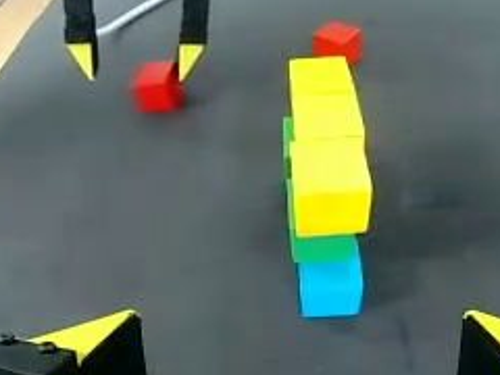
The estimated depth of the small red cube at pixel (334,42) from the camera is 0.356 m.
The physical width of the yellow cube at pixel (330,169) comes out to 0.030 m.
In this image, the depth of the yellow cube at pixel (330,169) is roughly 0.175 m.
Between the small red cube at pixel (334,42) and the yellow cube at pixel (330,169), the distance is 0.209 m.
